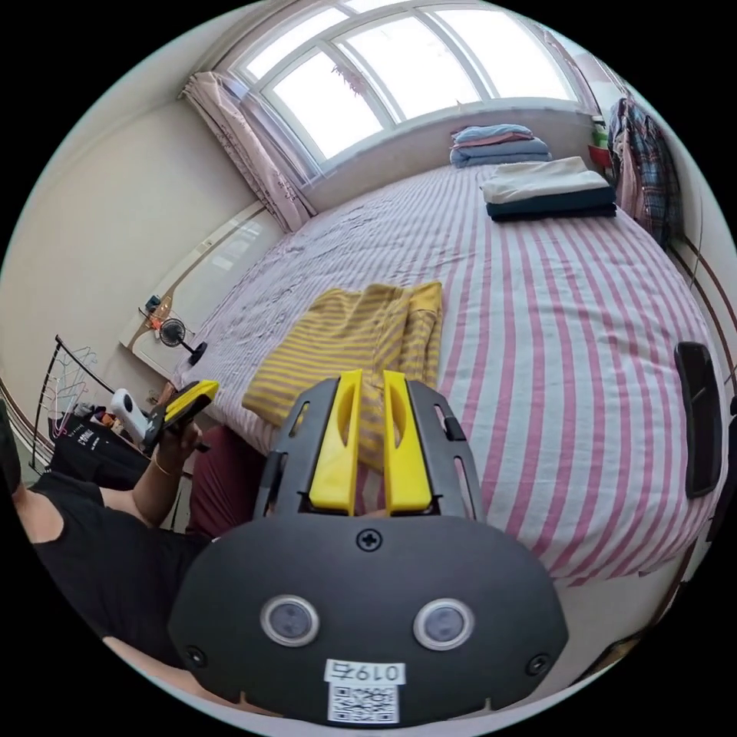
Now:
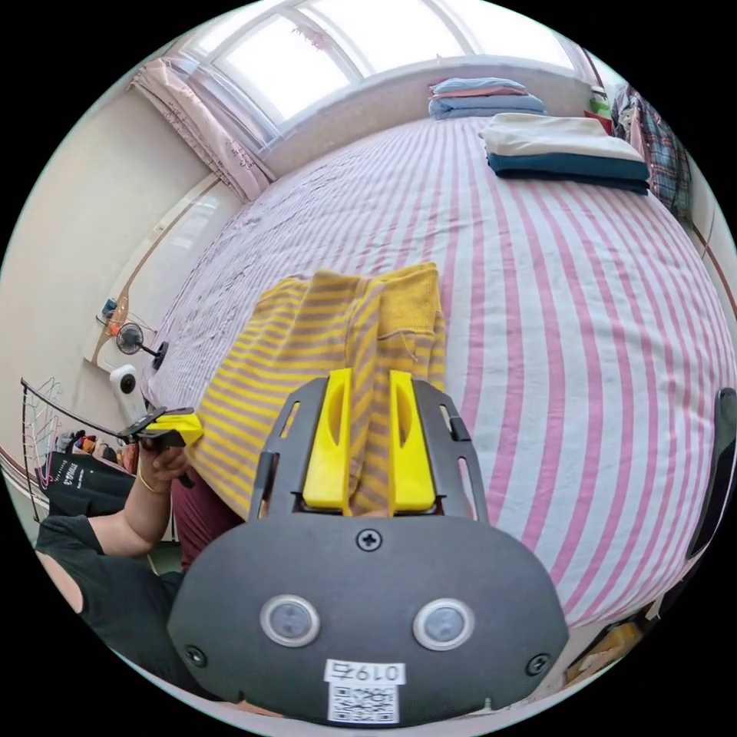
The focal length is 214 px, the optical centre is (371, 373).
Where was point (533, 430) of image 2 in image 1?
[495, 364]
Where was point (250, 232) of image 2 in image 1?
[294, 258]
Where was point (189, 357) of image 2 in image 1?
[233, 352]
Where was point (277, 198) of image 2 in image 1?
[319, 231]
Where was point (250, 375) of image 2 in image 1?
[308, 345]
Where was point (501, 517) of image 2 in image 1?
[477, 416]
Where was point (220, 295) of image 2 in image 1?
[267, 306]
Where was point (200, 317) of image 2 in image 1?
[246, 322]
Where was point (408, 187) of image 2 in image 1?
[428, 231]
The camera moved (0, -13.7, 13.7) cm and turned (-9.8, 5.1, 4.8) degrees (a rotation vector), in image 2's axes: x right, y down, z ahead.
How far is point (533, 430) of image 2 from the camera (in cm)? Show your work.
In image 1: (495, 364)
Lens distortion: too large to triangulate
Estimated depth ~ 17.2 cm
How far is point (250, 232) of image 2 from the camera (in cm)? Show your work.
In image 1: (294, 258)
Lens distortion: too large to triangulate
Estimated depth ~ 112.8 cm
